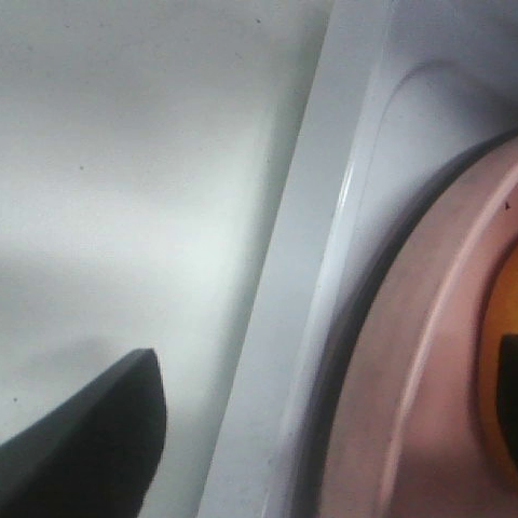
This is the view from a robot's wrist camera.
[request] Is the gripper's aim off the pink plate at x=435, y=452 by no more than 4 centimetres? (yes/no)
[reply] no
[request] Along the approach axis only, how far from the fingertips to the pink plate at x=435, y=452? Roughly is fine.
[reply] around 3 centimetres
